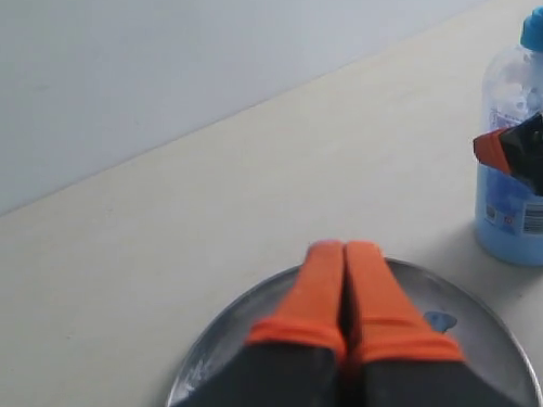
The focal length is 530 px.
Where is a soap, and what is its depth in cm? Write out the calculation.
Pixel: (439, 320)
Opposite edges: (424, 313), (452, 327)
Size in the image = sqrt((452 - 424)^2 + (327 - 313)^2) = 31 px
True size: about 2.4 cm
Distance from the camera = focal length * true size / size in the image = 530 * 2.4 / 31 = 41.0 cm
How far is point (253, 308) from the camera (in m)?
0.446
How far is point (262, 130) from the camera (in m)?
0.698
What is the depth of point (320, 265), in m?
0.102
